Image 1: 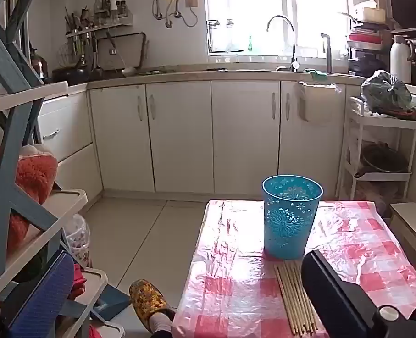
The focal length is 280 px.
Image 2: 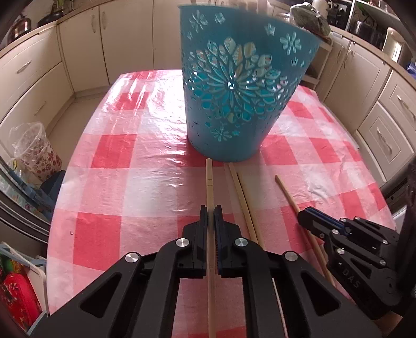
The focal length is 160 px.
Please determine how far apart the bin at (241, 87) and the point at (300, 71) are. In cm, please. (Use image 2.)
~5.2 cm
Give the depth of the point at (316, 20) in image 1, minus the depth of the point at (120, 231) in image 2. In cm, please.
164.0 cm
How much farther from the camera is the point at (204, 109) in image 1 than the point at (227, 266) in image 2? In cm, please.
146.0 cm
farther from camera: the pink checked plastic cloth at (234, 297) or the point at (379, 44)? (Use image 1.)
the point at (379, 44)
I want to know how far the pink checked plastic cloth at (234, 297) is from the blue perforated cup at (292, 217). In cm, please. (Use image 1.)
~19.6 cm
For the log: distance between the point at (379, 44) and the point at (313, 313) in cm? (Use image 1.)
~166.3 cm
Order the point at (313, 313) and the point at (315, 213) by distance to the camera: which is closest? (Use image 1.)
the point at (313, 313)
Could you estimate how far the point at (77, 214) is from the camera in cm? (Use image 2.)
~12.6 cm
